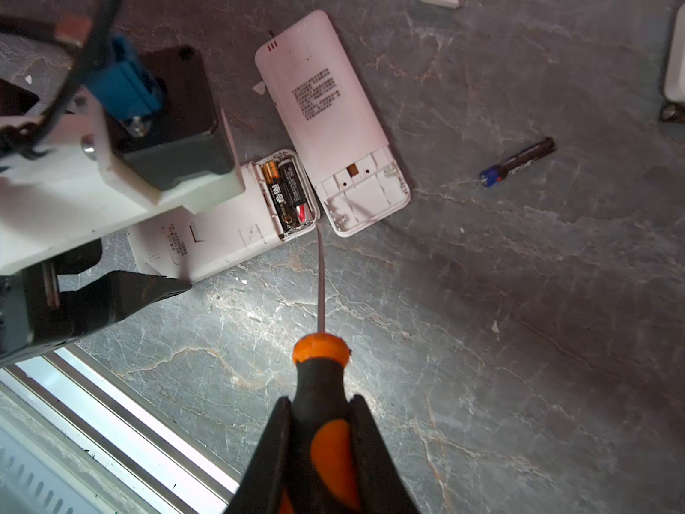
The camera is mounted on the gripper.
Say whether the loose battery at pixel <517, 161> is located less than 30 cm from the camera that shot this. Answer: yes
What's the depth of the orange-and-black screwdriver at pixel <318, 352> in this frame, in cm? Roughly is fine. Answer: 9 cm
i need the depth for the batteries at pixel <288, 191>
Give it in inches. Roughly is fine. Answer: 7 in
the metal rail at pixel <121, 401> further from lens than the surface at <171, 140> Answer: yes
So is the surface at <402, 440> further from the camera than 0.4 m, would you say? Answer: no
